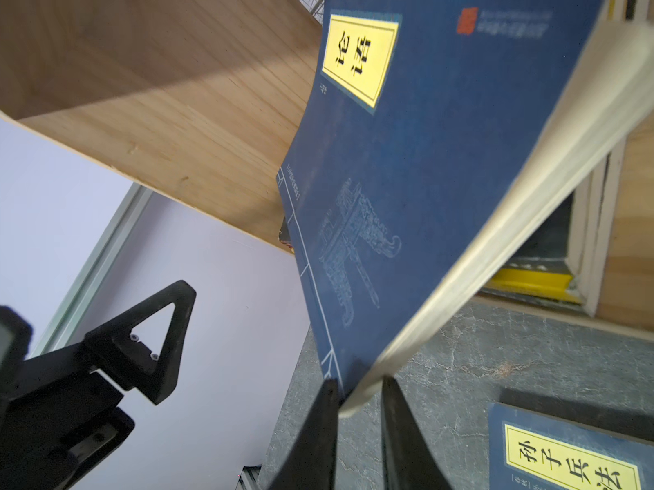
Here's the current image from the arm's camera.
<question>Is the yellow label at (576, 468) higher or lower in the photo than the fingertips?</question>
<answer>Lower</answer>
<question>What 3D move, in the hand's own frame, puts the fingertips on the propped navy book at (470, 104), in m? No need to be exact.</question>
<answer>0.03 meters right / 0.08 meters up / 0.02 meters forward</answer>
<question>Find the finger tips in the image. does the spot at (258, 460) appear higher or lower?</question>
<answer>Lower</answer>
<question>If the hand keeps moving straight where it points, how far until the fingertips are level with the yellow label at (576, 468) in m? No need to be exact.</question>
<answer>About 0.05 meters</answer>
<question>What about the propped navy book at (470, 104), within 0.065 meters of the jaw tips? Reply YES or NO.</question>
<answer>NO</answer>
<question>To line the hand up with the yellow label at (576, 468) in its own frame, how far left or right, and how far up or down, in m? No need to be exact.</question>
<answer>0.18 meters right / 0.17 meters down</answer>
